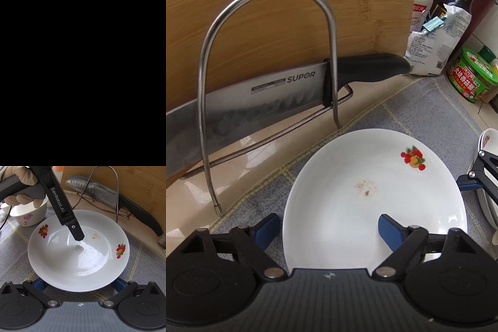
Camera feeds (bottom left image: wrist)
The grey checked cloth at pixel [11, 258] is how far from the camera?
Around 16.4 cm.
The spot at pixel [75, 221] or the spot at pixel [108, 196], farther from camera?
It would be the spot at pixel [108, 196].
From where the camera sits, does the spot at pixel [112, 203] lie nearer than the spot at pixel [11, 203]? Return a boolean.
false
